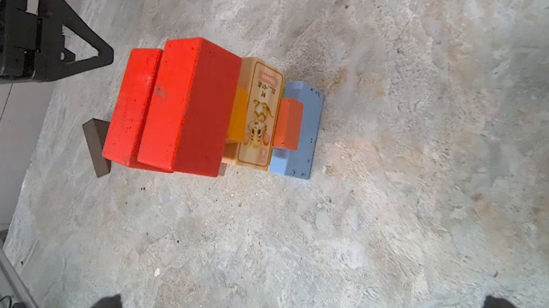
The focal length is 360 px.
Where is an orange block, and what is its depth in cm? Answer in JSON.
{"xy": [292, 109], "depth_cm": 22.9}
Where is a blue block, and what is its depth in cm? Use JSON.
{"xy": [292, 163], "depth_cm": 24.0}
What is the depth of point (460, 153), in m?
0.200
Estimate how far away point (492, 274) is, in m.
0.179
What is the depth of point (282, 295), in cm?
24.8
